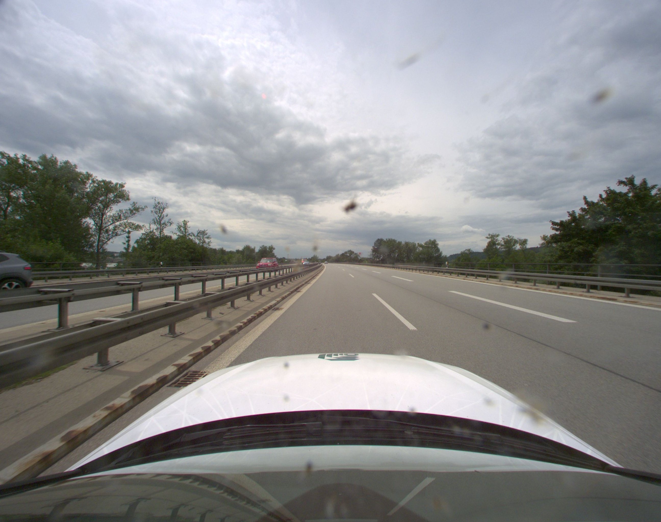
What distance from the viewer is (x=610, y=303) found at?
760cm

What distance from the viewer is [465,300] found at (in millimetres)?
8726

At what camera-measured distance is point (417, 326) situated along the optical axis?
5.48 m

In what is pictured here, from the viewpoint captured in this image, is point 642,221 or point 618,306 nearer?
point 618,306

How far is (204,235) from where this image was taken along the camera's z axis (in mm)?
69446

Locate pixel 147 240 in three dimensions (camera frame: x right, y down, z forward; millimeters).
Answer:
(-49419, -4933, 64988)

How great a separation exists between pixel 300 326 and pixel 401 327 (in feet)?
7.57

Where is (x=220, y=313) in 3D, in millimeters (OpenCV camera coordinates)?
(-2936, 1368, 6338)

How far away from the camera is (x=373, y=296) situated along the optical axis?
33.6 feet

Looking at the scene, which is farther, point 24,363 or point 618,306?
point 618,306

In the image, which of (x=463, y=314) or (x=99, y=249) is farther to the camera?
(x=99, y=249)

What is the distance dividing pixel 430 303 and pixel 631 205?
2190cm

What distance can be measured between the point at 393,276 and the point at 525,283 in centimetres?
1027

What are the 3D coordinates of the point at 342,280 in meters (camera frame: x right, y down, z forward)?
(0.60, 1.60, 19.42)

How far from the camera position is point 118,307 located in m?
5.59

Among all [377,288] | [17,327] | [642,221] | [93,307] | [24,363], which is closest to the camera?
[24,363]

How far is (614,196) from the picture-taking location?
19.4 m

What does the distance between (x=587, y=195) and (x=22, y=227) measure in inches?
3594

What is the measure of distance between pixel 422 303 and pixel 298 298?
4.75 metres

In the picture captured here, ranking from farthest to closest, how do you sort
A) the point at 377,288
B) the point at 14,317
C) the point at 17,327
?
the point at 377,288 > the point at 14,317 > the point at 17,327

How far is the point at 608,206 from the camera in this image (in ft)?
71.1

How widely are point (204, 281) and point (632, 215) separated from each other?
91.9 feet

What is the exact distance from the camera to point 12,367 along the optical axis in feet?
6.78
